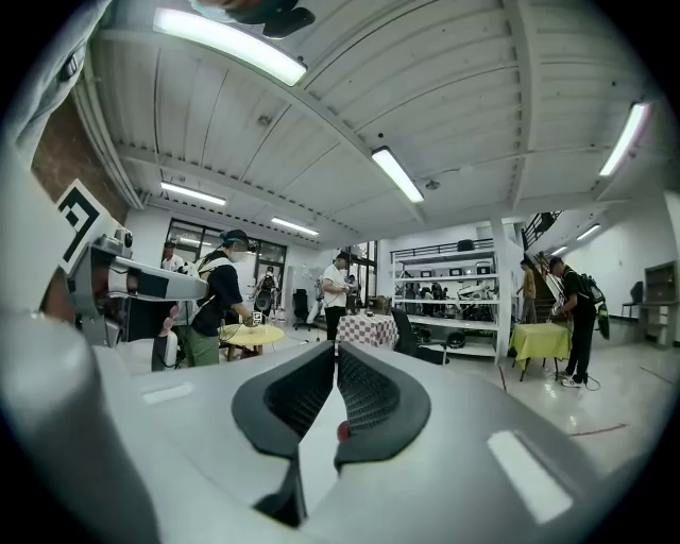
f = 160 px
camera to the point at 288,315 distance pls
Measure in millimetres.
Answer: Close to 4451 millimetres.
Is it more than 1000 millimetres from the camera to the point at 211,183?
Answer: yep
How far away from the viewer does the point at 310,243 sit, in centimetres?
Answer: Maybe 554.4 centimetres.
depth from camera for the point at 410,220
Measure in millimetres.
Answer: Looks like 3600 millimetres.
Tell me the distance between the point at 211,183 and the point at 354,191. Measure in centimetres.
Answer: Straight line: 248.7 centimetres.
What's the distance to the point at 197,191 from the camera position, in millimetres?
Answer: I'd say 2060 millimetres.
